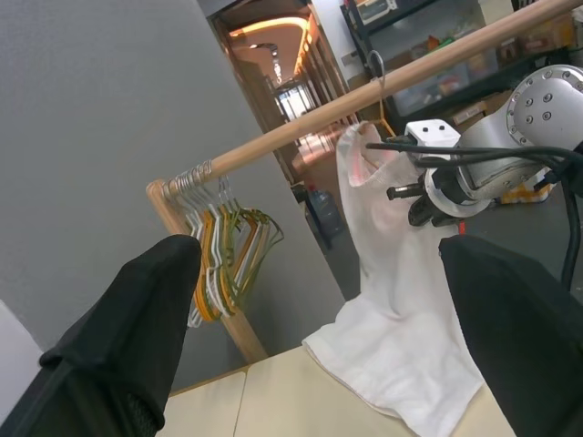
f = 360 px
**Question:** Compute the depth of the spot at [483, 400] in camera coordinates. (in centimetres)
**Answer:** 34.7 cm.

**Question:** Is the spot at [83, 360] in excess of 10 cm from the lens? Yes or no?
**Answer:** no

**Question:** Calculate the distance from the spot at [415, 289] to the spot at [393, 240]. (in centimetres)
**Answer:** ~7.1 cm

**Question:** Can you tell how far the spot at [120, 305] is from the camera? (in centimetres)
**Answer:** Maybe 6.6 cm.

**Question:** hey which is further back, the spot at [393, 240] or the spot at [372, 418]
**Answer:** The spot at [393, 240] lies farther out.

